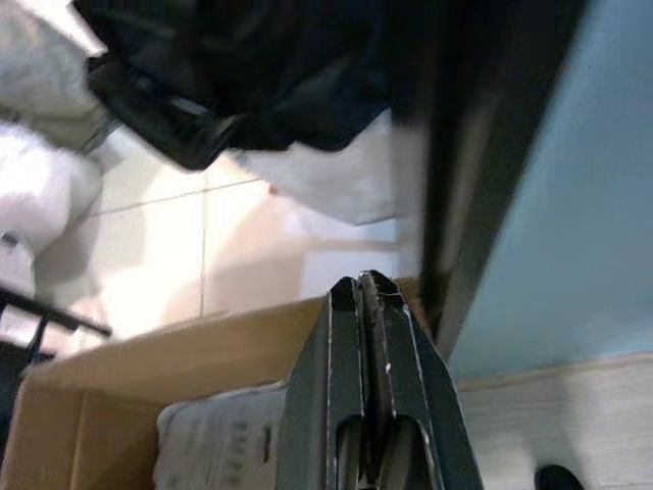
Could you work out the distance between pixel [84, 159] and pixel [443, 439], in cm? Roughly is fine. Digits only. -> 117
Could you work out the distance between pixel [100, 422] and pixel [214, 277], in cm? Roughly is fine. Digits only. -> 41
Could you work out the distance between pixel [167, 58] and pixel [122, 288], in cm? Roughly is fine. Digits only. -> 66
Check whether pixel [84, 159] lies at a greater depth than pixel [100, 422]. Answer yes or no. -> Yes
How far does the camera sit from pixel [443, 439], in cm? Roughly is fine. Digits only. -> 6
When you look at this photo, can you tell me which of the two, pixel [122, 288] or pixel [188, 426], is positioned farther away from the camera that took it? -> pixel [122, 288]
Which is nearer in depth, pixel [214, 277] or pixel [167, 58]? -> pixel [167, 58]
